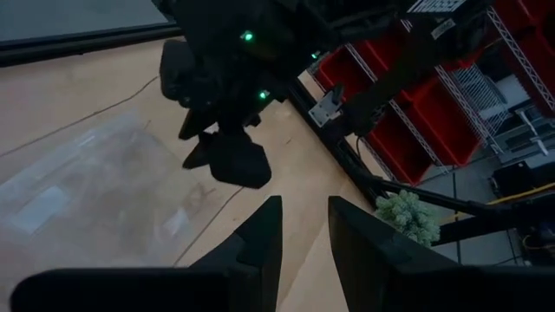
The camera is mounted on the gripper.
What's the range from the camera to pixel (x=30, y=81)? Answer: 344 mm.
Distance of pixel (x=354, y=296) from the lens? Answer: 77 mm.
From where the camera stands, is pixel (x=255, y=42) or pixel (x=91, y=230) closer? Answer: Pixel (x=255, y=42).
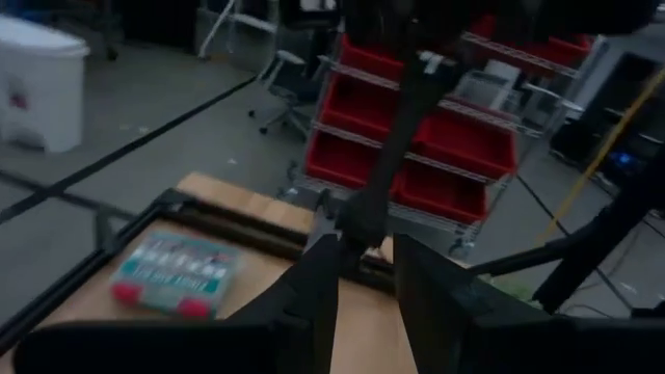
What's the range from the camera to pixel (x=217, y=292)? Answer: 469 mm.
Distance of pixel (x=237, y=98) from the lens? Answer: 3718 mm.
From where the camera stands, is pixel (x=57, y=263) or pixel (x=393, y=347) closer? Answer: Pixel (x=393, y=347).
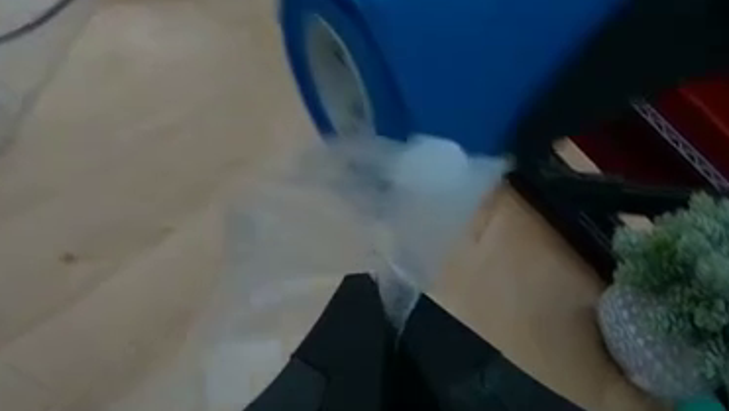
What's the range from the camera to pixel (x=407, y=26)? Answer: 110 mm.
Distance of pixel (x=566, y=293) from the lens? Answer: 491 mm.
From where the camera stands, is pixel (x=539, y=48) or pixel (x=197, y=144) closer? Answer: Pixel (x=539, y=48).
